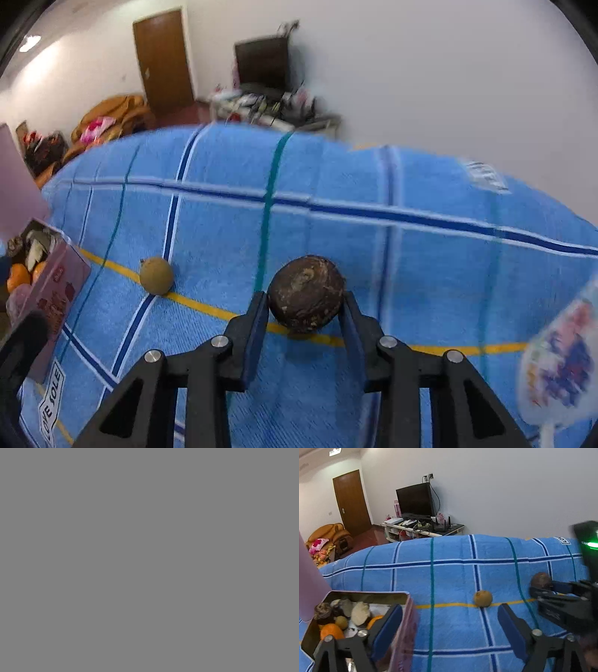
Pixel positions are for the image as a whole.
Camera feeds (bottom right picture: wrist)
Find the real distance, not the image one, between the pink tin @ column 402, row 638 and the small tan fruit @ column 483, row 598.
Answer: Around 0.13 meters.
the small tan fruit @ column 483, row 598, width
Answer: Around 0.03 meters.
How do the pink tin @ column 402, row 638 and the small tan fruit @ column 483, row 598 compare, which is closer to the camera?
Answer: The pink tin.
